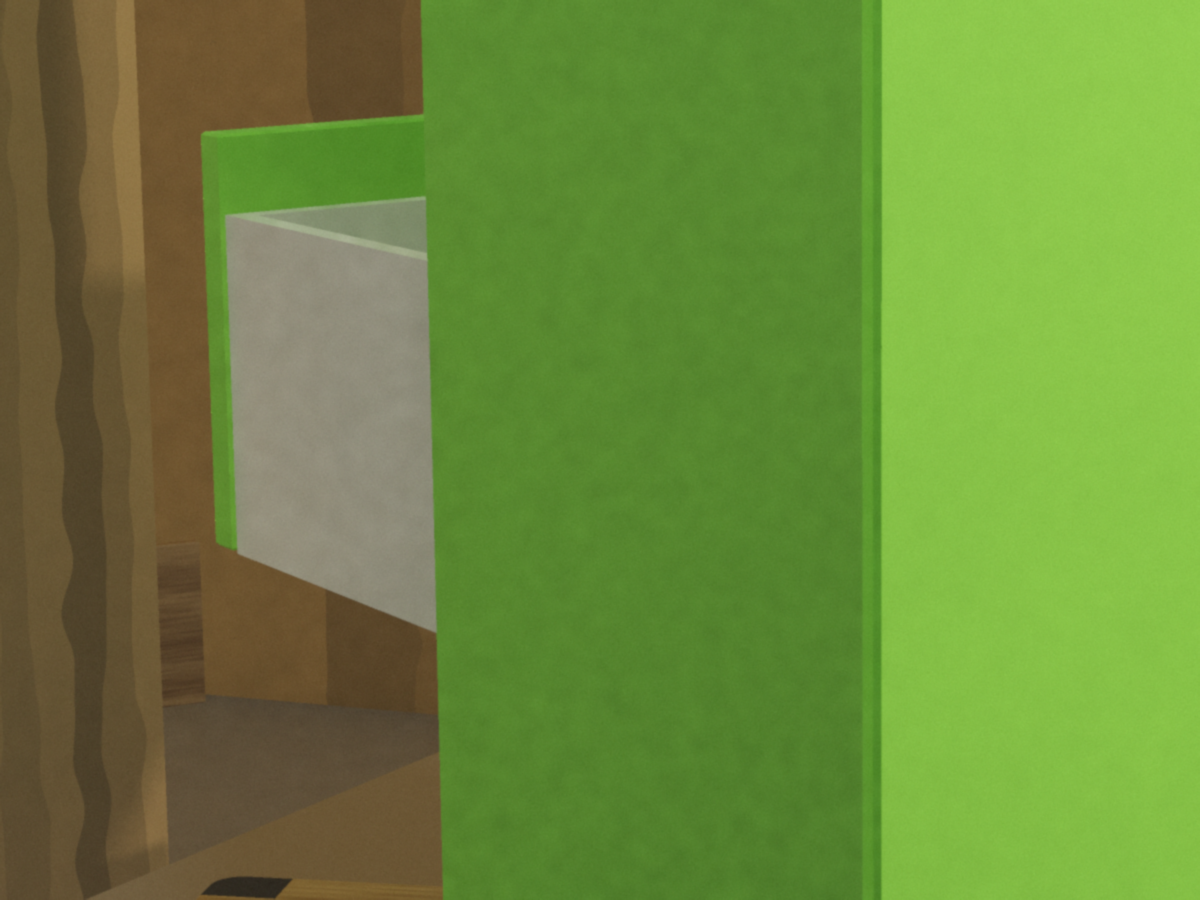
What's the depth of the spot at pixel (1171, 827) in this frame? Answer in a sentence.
The camera is 94.7 cm from the spot at pixel (1171, 827).
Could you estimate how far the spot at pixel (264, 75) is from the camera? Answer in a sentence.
The depth is 443.4 cm.
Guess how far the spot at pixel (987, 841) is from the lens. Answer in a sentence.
The depth is 91.3 cm.
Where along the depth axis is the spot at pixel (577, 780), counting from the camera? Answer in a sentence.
I'd estimate 101.0 cm.
